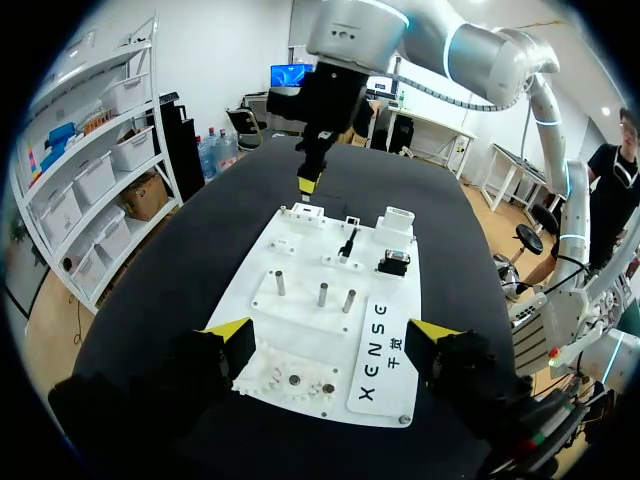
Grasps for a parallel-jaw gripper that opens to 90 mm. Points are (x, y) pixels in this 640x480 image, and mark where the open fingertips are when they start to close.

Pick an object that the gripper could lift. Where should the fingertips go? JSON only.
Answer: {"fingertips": [[365, 263], [417, 276]]}

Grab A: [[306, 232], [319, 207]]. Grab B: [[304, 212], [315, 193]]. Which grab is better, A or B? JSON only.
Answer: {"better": "A", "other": "finger_hits_object"}

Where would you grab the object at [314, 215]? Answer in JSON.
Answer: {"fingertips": [[288, 214], [326, 218]]}

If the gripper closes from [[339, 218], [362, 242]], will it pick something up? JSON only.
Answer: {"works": true}

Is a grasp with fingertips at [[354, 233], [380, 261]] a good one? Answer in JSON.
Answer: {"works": false, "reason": "finger_hits_object"}

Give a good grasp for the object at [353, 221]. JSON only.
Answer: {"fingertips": [[338, 227], [365, 235]]}

